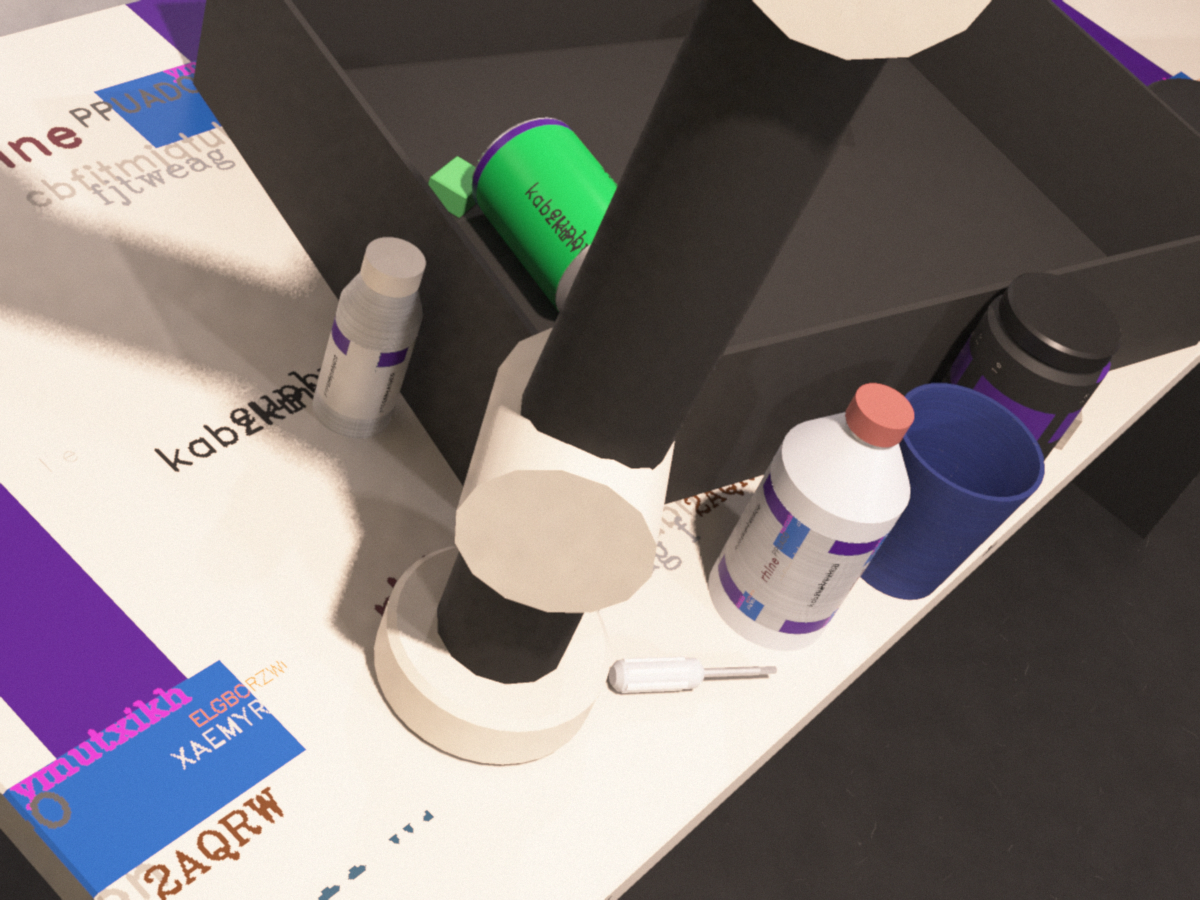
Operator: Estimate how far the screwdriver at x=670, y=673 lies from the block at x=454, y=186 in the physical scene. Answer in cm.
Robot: 36.4
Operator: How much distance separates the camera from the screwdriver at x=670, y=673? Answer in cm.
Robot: 82.0
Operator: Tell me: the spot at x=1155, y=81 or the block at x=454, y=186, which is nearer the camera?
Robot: block at x=454, y=186
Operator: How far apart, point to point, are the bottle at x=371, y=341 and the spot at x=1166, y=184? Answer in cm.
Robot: 64.1
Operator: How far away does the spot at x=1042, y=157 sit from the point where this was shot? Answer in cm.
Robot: 126.8
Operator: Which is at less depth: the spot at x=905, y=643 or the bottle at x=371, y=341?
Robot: bottle at x=371, y=341
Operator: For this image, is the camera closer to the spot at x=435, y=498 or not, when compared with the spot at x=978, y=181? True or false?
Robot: True.
